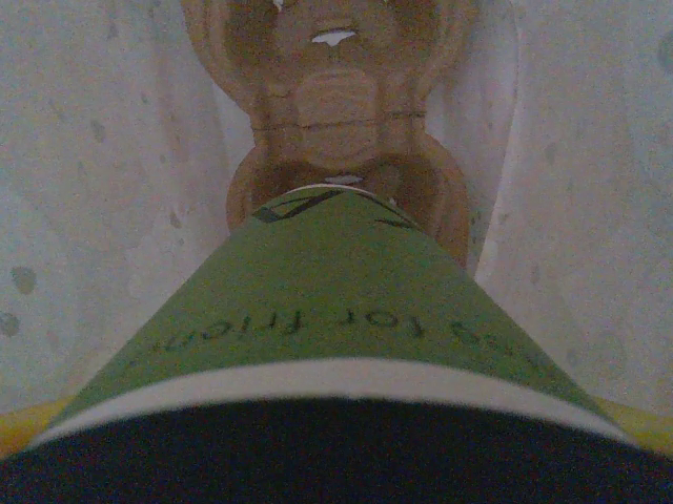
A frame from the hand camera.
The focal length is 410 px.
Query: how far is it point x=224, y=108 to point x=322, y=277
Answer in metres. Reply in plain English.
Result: About 0.167 metres apart.
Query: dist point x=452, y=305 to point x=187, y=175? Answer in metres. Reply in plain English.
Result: 0.185 metres or so.
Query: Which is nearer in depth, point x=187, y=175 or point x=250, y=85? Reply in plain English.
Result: Point x=250, y=85 is closer to the camera.
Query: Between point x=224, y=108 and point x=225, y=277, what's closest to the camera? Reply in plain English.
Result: Point x=225, y=277 is closer.
